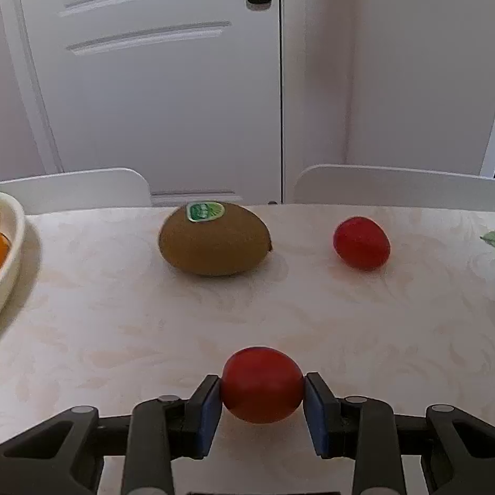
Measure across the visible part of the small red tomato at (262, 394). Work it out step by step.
Physical span ≈ 2.8 cm
Edge pixels: (262, 347), (262, 423)
Span in pixels = 423 - 347 = 76 px
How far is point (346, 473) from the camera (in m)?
0.147
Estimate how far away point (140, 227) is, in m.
0.259
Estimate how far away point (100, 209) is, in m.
0.271
